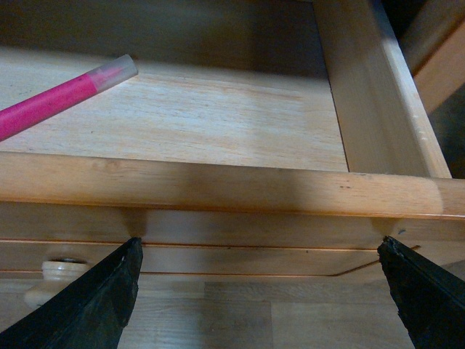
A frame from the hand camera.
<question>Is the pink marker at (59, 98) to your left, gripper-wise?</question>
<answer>Yes</answer>
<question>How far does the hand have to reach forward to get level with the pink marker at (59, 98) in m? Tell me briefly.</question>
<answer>0.123 meters from the fingertips.</answer>
